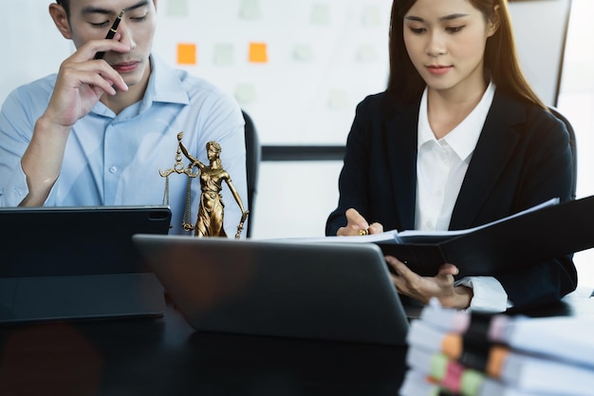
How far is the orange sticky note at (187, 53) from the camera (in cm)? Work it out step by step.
Opposite edges: (186, 43), (186, 64)
Real span ~ 11.0 cm
Apparent span = 64 - 43 = 21 px
Focal length ~ 730 px
Distance = focal length * real span / apparent span = 730 * 11.0 / 21 = 382.4 cm
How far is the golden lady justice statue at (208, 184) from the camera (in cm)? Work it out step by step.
Opposite edges: (180, 131), (225, 237)
Real span ~ 19.4 cm
Apparent span = sqrt((225 - 180)**2 + (237 - 131)**2) = 115 px
Distance = focal length * real span / apparent span = 730 * 19.4 / 115 = 123.1 cm
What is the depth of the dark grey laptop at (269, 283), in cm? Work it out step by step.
Opposite edges: (158, 278), (399, 297)
Real span ~ 30.1 cm
Apparent span = sqrt((399 - 158)**2 + (297 - 278)**2) = 242 px
Distance = focal length * real span / apparent span = 730 * 30.1 / 242 = 90.8 cm
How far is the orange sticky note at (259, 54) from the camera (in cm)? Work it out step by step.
Opposite edges: (257, 42), (257, 63)
Real span ~ 10.6 cm
Apparent span = 63 - 42 = 21 px
Distance = focal length * real span / apparent span = 730 * 10.6 / 21 = 368.5 cm
